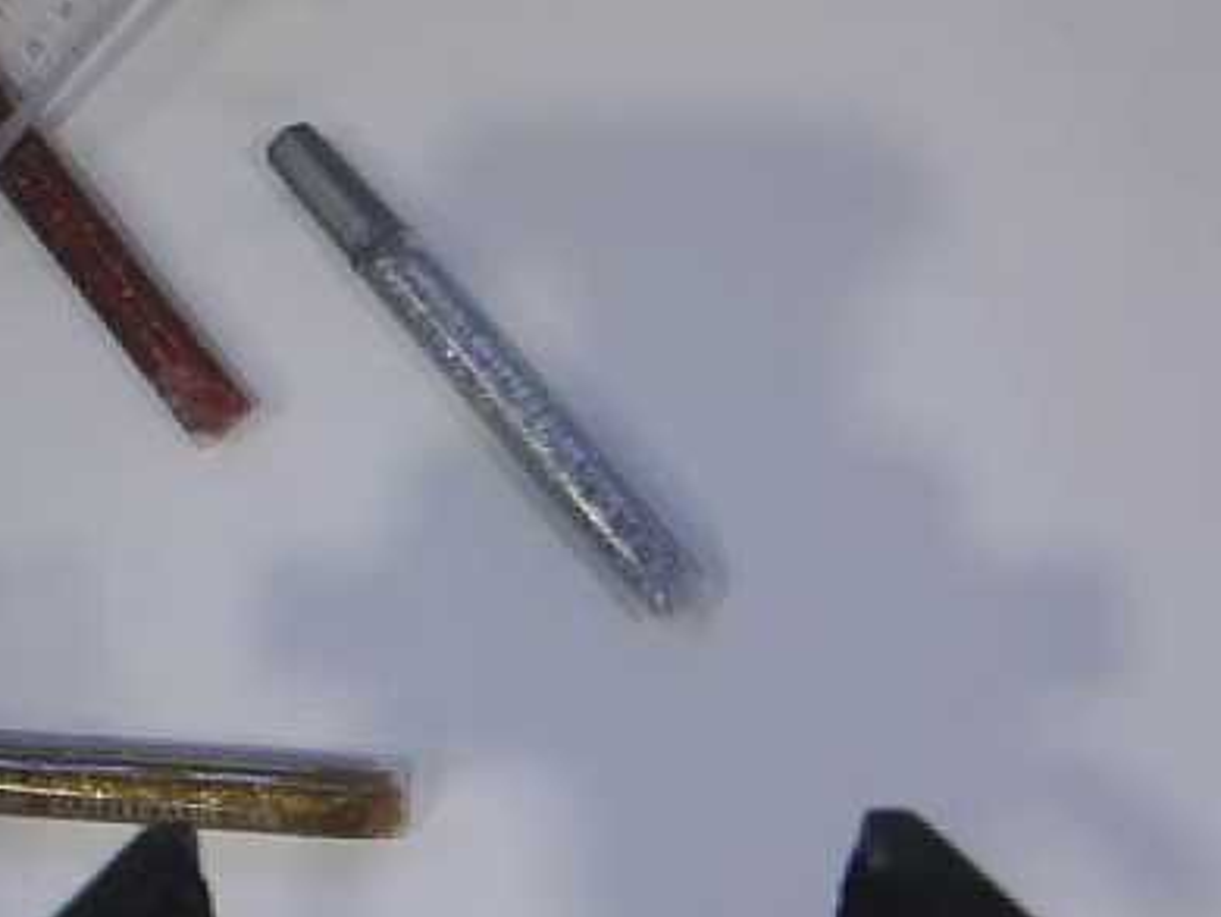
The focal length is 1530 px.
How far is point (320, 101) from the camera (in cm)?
33.1
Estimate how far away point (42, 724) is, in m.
0.314
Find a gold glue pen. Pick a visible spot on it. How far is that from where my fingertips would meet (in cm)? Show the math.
Where the fingertips would meet: pixel (515, 860), depth ≈ 12.1 cm
Gold glue pen: pixel (86, 783), depth ≈ 30.0 cm
Forward = object depth - fingertip depth = 30.0 - 12.1 = 17.9 cm
Right of the fingertips ≈ -8.5 cm
Down from the fingertips ≈ 2.2 cm
Total distance = √(forward² + right² + down²) = √(17.9² + (-8.5)² + 2.2²) = 19.9 cm
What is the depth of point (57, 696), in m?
0.314
